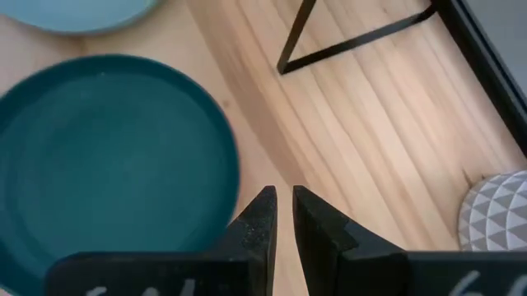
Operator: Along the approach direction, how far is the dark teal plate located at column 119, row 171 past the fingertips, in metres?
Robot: 0.114 metres
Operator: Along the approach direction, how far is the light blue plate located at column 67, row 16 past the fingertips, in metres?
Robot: 0.181 metres
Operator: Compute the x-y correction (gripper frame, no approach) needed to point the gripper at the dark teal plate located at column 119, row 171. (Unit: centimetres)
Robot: 13.4 centimetres to the left and 4.3 centimetres down
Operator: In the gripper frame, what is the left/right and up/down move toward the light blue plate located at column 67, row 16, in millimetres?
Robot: 194 millimetres to the left and 86 millimetres up
